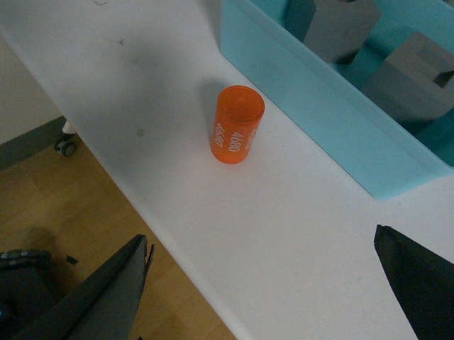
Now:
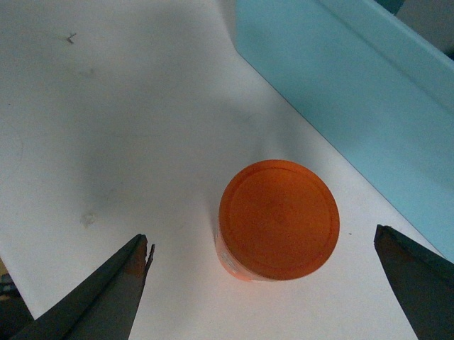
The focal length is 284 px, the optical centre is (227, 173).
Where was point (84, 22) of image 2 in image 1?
[128, 33]
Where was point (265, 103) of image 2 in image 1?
[237, 81]
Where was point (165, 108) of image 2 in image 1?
[180, 81]
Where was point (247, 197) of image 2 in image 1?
[228, 96]
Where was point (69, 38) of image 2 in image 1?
[120, 41]
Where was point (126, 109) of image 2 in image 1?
[158, 80]
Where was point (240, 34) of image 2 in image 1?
[223, 42]
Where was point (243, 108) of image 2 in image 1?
[225, 82]
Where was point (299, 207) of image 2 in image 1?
[248, 100]
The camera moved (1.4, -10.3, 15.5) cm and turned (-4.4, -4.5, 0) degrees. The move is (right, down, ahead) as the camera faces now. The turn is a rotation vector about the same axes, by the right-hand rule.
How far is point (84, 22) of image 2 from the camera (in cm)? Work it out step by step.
Same point in image 1: (128, 33)
Lens distortion: small
Without the rotation = (128, 33) rotated by (4.4, 4.5, 0) degrees = (149, 9)
Parallax in x = 149 - 84 = 65 px
Pixels from centre = 149 - 227 = -78 px
Depth = (focal length · move right - pixels from centre · move ahead) / parallax = (284 · 1.4 - (-78) · 15.5) / 65 = (397.6 - (-1209)) / 65 = 1606.6 / 65 = 24.7 cm
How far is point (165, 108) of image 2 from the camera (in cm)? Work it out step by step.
Same point in image 1: (180, 81)
Lens distortion: small
Without the rotation = (180, 81) rotated by (4.4, 4.5, 0) degrees = (202, 57)
Parallax in y = 57 - 108 = -51 px
Pixels from centre = 57 - 173 = -116 px
Depth = (focal length · move down - pixels from centre · move ahead) / parallax = (284 · (-10.3) - (-116) · 15.5) / (-51) = (-2925.2 - (-1798)) / (-51) = -1127.2 / (-51) = 22.1 cm
